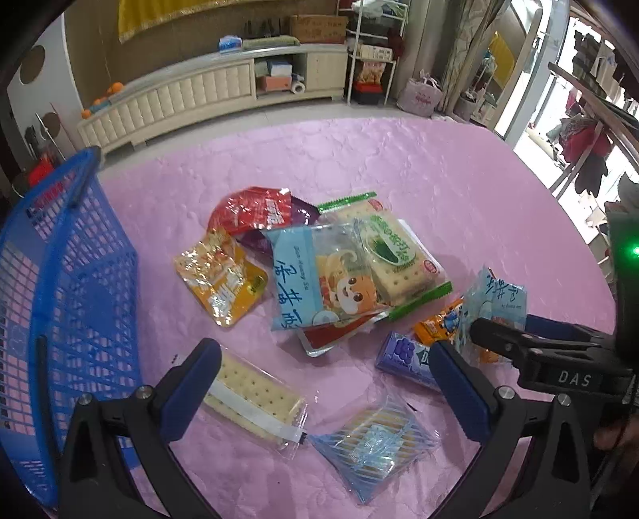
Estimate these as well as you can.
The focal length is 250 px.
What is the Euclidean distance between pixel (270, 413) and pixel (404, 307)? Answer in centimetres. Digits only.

12.6

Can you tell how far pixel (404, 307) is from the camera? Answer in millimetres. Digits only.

182

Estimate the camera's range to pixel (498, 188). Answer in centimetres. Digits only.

31.8

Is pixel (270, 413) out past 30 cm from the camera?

No.

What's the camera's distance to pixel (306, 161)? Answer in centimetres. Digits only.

29.8

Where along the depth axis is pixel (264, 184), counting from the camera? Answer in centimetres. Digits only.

27.1

